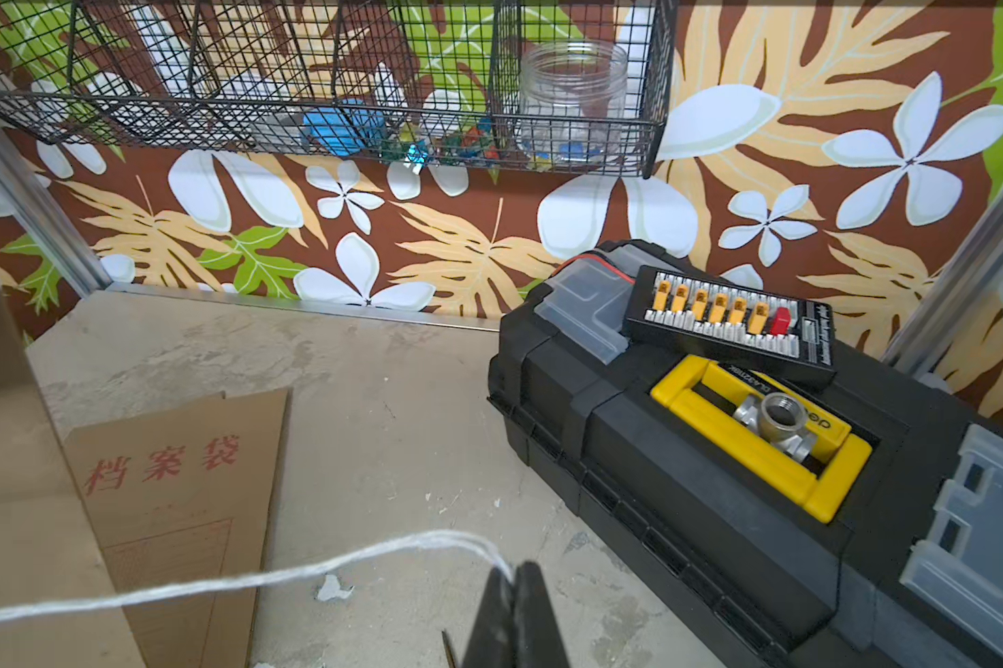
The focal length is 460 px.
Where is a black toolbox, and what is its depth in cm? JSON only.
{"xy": [860, 662], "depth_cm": 24.0}
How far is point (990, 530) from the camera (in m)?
0.247
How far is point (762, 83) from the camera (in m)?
0.424
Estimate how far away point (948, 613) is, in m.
0.224
